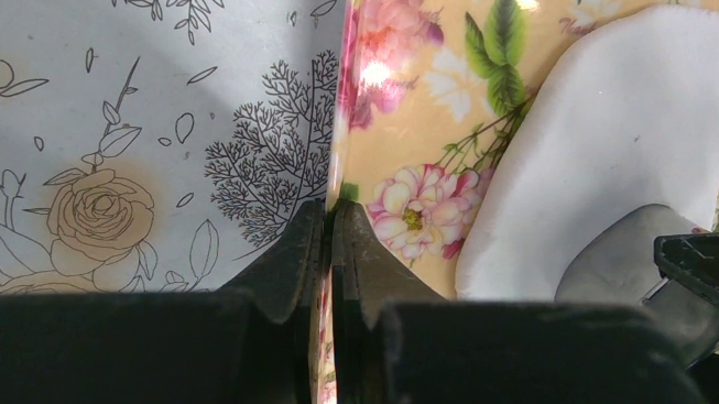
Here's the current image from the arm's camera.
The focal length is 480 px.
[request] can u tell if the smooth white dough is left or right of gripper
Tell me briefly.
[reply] Right, no doubt.
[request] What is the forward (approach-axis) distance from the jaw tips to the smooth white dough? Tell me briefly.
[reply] Approximately 28 millimeters.
